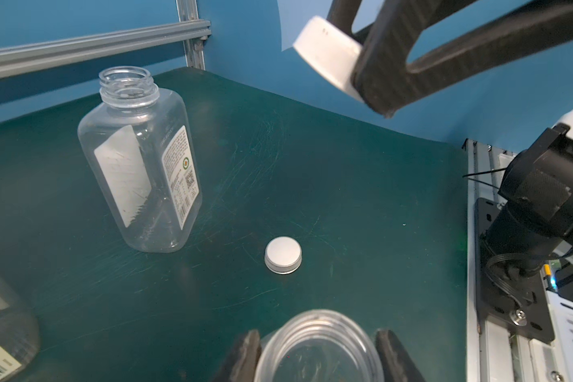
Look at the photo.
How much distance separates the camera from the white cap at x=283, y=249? About 28.9 cm.
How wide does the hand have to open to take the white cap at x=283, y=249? About 3.7 cm.
